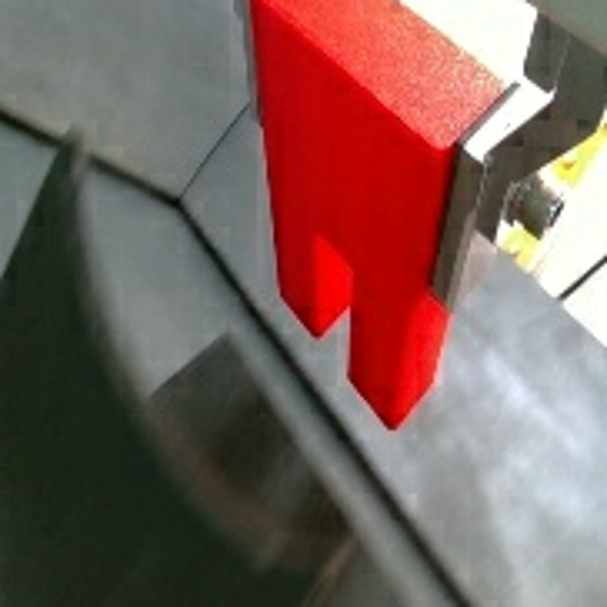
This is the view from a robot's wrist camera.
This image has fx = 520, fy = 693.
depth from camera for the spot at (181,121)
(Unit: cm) The depth is 46.0 cm.
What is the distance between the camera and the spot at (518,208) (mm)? It's 101 mm away.
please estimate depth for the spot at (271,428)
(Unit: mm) Its depth is about 217 mm.
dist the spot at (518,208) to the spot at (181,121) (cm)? Just about 40.3 cm.
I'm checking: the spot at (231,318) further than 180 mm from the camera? Yes.
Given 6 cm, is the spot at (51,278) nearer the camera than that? No.
